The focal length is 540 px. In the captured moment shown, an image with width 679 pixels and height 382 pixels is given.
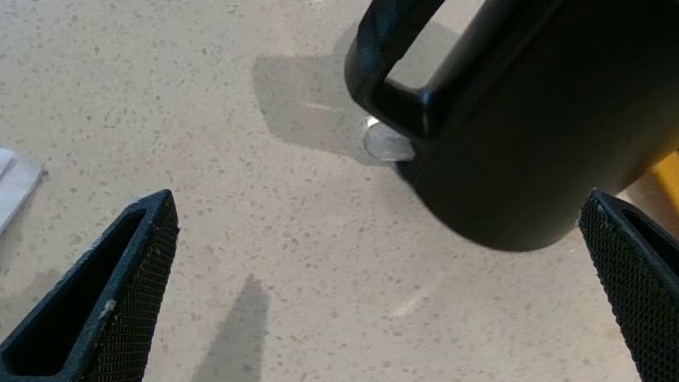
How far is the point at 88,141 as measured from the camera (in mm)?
306

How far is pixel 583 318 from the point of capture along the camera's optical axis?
335 mm

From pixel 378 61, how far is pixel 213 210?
0.415 feet

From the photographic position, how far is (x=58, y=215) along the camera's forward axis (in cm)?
28.2

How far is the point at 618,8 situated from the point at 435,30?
21.4 centimetres

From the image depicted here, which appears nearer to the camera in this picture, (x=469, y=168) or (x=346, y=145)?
(x=469, y=168)

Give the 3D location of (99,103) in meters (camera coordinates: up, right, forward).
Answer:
(0.052, -0.142, 0.320)

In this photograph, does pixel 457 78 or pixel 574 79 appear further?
pixel 457 78

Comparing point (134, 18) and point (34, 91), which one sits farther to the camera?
point (134, 18)

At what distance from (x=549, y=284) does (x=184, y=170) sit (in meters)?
0.238

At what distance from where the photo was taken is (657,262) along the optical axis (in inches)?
3.75

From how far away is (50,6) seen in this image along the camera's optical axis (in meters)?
0.343

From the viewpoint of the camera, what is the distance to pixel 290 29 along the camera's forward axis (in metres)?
0.386

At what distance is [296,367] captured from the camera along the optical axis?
276 mm

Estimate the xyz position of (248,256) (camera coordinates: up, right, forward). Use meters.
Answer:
(-0.037, -0.051, 0.298)

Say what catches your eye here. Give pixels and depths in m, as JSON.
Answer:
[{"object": "loop handle", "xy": [394, 46], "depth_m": 0.245}]

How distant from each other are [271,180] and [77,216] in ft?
0.358

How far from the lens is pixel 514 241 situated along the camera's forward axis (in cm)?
33.5
